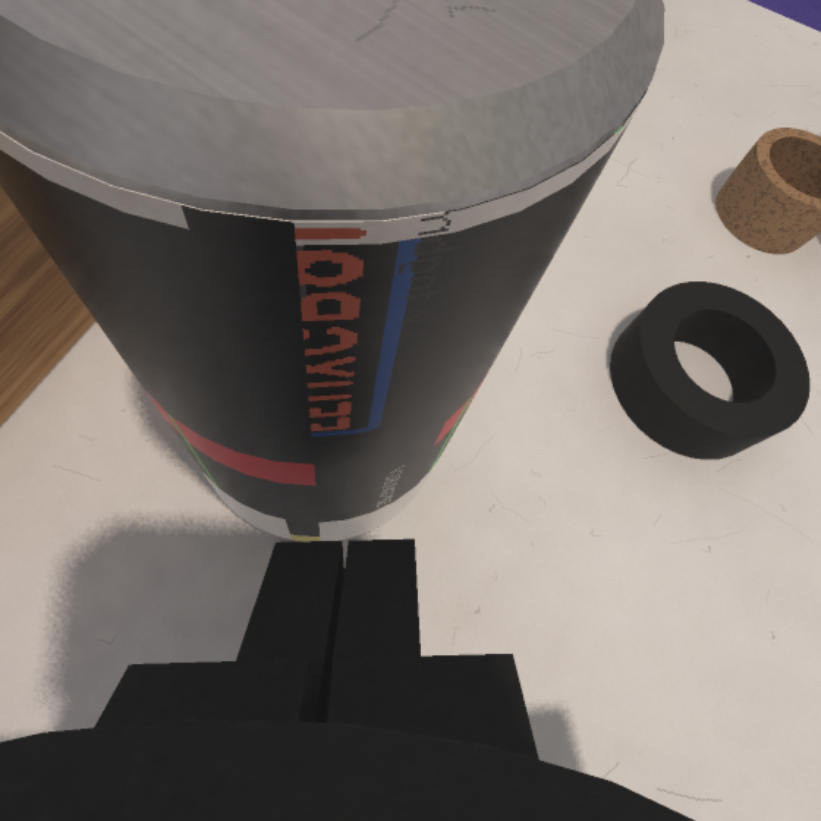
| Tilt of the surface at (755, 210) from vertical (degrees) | 3 |
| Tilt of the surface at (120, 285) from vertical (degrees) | 0 |
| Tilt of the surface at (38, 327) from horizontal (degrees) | 90 |
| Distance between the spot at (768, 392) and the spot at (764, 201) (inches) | 3 |
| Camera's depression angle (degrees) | 65 |
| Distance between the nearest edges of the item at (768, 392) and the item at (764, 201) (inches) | 2 |
